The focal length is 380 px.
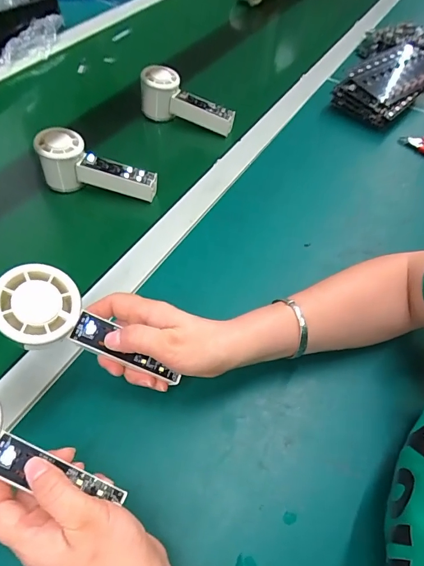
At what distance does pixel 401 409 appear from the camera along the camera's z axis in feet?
1.180

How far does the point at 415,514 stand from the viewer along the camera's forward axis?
210mm

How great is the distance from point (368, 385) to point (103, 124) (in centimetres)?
62.4

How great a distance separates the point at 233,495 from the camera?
1.028ft

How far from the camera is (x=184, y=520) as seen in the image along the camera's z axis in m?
0.298

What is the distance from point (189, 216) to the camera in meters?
0.494

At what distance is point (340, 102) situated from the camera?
26.49 inches

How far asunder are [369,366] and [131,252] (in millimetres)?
292

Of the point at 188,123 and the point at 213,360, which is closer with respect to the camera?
the point at 213,360

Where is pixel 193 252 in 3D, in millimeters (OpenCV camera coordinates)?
(-23, -38, 507)

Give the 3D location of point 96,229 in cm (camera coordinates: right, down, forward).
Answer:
(-18.0, -8.1, 61.6)

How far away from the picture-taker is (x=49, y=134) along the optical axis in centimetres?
49.8

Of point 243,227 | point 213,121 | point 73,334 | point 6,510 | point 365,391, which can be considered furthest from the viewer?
point 213,121

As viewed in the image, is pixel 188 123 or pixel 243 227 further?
pixel 188 123

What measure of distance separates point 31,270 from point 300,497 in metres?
0.282

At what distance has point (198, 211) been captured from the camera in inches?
19.66

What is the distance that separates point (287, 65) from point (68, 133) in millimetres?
1248

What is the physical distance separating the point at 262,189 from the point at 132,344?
351 millimetres

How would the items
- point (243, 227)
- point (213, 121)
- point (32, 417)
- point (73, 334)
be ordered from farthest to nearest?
point (213, 121) → point (243, 227) → point (32, 417) → point (73, 334)

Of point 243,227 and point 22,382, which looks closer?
point 22,382

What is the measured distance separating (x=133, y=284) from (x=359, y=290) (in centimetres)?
24.2

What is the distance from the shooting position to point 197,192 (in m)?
0.520

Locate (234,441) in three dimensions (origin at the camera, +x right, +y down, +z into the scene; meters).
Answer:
(0.021, 0.146, 0.341)
